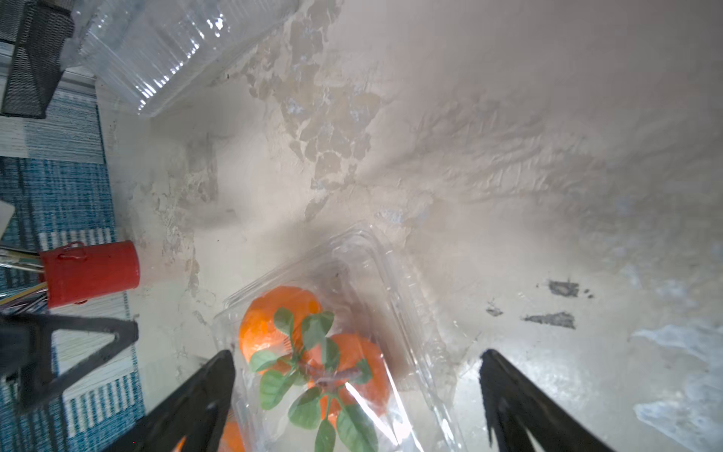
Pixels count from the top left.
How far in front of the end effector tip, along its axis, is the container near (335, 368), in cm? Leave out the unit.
5.0
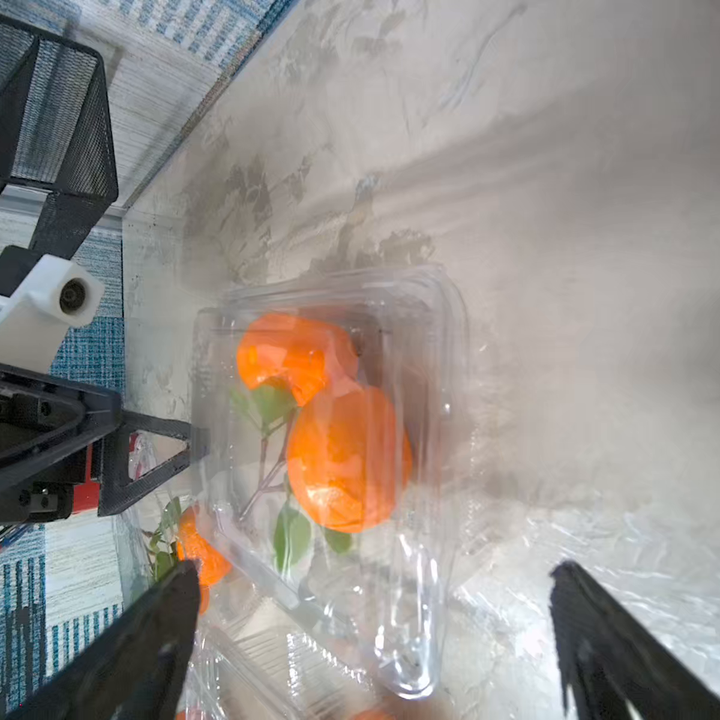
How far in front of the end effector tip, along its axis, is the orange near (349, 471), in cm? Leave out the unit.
8.0
